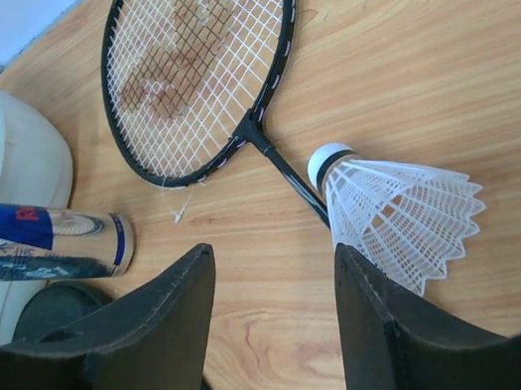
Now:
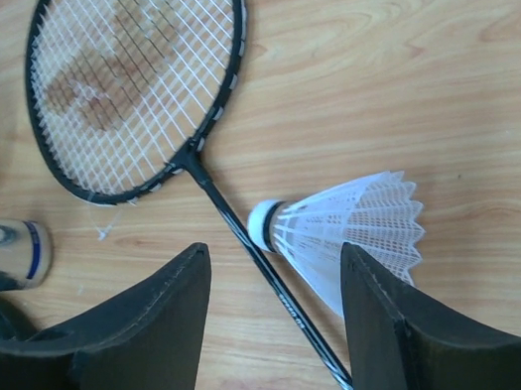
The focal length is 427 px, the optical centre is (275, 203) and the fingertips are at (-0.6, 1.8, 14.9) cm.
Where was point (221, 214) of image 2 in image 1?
[287, 179]
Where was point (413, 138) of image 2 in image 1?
[477, 69]
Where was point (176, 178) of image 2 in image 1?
[240, 152]
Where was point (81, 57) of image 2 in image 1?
[148, 56]
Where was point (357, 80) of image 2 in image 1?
[412, 22]
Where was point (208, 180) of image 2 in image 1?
[271, 147]
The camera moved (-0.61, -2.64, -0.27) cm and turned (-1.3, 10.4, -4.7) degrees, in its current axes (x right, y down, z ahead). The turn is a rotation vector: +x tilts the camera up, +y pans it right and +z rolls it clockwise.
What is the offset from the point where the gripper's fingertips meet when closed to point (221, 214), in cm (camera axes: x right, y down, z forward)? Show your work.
Match in image 1: (287, 179)
Lens distortion: small
Without the rotation = (287, 179) rotated by (1.3, -10.4, 4.7) degrees = (211, 167)
Disparity in y = 167 - 214 = -47 px
Pixels from centre = 167 - 203 = -36 px
Depth = (focal length × move down - pixels from centre × move ahead) / disparity = (427 × (-2.64) - (-36) × (-0.27)) / (-47) = (-1127.28 - 9.72) / (-47) = -1137 / (-47) = 24.2 cm
Right of the camera = (x - centre x) × depth / focal length = (221 - 275) × 24.2 / 427 = -3.1 cm
Down from the camera = (y - centre y) × depth / focal length = (214 - 203) × 24.2 / 427 = 0.6 cm
From the fingertips = (right, down, depth) - fingertips = (-3.1, 0.6, 24.2) - (-0.6, 1.8, 14.9) = (-2.5, -1.2, 9.3) cm
Between the fingers? no
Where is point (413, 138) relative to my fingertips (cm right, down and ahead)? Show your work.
Match in image 1: (477, 69)
Lens distortion: small
Without the rotation = (477, 69) rotated by (1.3, -10.4, 4.7) degrees = (400, 81)
Disparity in y = 81 - 138 = -57 px
Pixels from centre = 81 - 203 = -122 px
Depth = (focal length × move down - pixels from centre × move ahead) / disparity = (427 × (-2.64) - (-122) × (-0.27)) / (-57) = (-1127.28 - 32.94) / (-57) = -1160.22 / (-57) = 20.4 cm
Right of the camera = (x - centre x) × depth / focal length = (413 - 275) × 20.4 / 427 = 6.6 cm
Down from the camera = (y - centre y) × depth / focal length = (138 - 203) × 20.4 / 427 = -3.1 cm
From the fingertips = (right, down, depth) - fingertips = (6.6, -3.1, 20.4) - (-0.6, 1.8, 14.9) = (7.2, -4.9, 5.5) cm
Between the fingers? no
